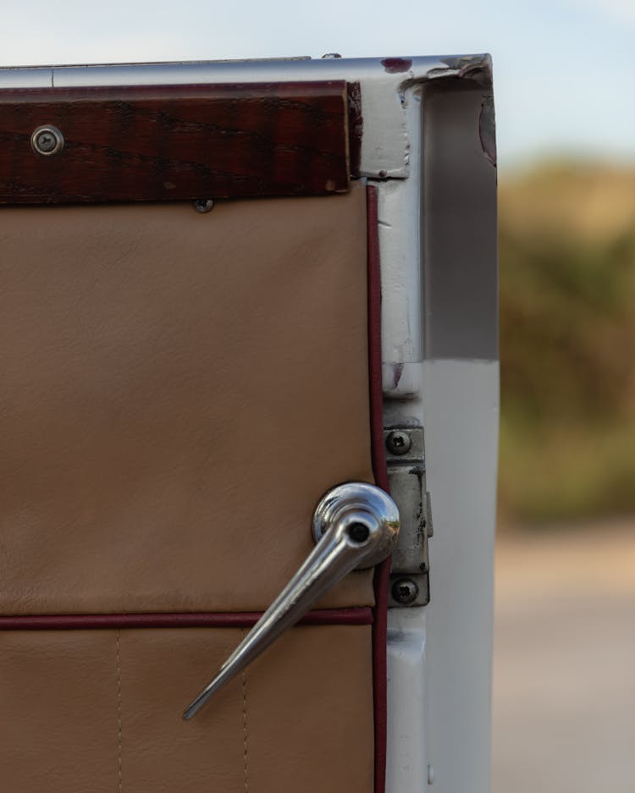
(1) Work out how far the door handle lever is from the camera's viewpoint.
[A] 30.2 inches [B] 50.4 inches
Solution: [A]
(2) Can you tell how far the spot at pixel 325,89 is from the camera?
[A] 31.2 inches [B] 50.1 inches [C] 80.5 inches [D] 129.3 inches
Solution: [A]
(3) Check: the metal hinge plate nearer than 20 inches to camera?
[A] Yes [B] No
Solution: [B]
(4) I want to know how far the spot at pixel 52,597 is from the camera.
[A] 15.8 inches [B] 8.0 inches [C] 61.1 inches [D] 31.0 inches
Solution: [D]
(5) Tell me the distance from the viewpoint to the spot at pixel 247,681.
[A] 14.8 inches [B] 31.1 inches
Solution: [B]
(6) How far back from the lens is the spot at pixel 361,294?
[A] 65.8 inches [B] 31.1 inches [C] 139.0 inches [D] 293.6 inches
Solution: [B]
